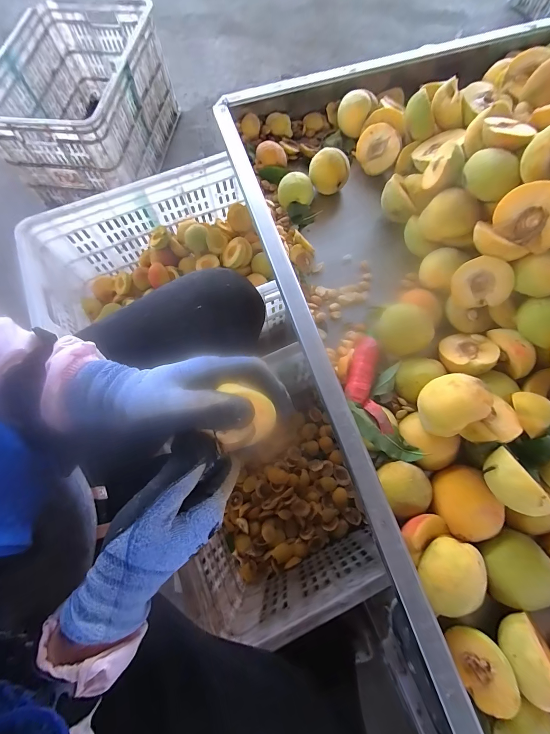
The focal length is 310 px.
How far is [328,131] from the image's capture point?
20.10 inches

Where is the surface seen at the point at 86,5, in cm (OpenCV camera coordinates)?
(-58.9, -112.9, 97.9)

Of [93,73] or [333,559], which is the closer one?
[333,559]

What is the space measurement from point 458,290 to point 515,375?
11.1 cm

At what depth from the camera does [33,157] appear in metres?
0.86

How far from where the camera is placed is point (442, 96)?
15.88 inches

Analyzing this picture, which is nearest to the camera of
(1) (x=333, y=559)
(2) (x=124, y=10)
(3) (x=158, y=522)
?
(3) (x=158, y=522)

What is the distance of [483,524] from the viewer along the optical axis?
0.945 ft

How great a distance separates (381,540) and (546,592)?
0.15 meters

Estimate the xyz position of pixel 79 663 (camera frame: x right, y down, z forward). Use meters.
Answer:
(-0.123, 0.186, 0.197)

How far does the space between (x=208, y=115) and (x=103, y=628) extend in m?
1.45

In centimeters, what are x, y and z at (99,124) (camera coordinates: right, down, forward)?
(-43.1, -59.5, 76.9)

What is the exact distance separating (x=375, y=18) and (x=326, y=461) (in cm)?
194.6

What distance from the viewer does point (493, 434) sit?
29.4 centimetres

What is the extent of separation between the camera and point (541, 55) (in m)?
0.40

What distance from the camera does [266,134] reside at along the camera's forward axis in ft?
1.63

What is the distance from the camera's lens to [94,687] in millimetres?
200

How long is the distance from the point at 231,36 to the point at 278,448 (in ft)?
5.64

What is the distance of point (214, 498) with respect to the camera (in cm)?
23.3

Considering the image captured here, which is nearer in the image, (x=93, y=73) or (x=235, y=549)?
(x=235, y=549)

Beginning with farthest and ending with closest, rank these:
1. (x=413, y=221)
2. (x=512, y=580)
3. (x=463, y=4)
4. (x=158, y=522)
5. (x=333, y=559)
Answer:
1. (x=463, y=4)
2. (x=333, y=559)
3. (x=413, y=221)
4. (x=512, y=580)
5. (x=158, y=522)

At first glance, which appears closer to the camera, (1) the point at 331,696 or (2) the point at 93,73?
(1) the point at 331,696

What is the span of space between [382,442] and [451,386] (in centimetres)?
8.6
